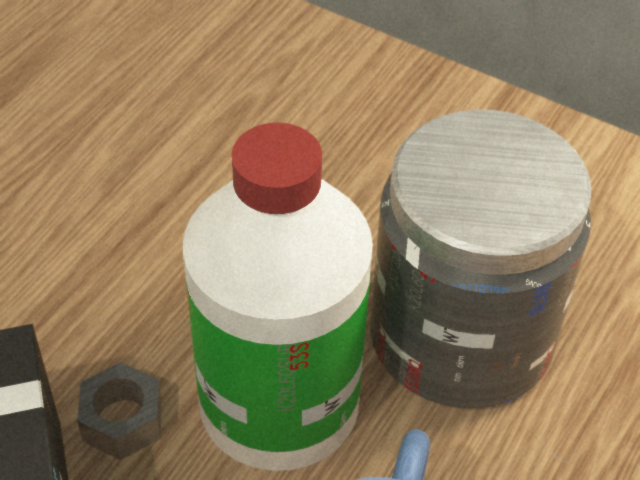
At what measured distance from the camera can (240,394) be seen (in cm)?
44.8

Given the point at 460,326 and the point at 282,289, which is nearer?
the point at 282,289

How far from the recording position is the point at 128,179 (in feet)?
1.932

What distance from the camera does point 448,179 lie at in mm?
449

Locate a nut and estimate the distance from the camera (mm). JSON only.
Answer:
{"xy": [113, 391], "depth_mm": 500}

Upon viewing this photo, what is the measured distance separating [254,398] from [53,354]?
0.389ft

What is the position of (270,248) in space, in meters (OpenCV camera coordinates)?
(-0.017, 0.003, 0.400)

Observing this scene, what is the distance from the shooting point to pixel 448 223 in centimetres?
43.5

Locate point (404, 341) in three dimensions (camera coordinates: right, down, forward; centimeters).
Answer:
(3.4, 4.1, 48.4)

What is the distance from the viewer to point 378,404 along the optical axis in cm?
50.8

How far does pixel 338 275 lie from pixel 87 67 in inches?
11.23

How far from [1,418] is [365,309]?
0.136m

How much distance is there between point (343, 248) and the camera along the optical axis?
1.354ft

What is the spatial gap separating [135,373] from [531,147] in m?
0.186

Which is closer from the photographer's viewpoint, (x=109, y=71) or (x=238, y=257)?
(x=238, y=257)

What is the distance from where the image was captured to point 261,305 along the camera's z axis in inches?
15.97

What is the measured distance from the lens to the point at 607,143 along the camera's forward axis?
61.2 centimetres
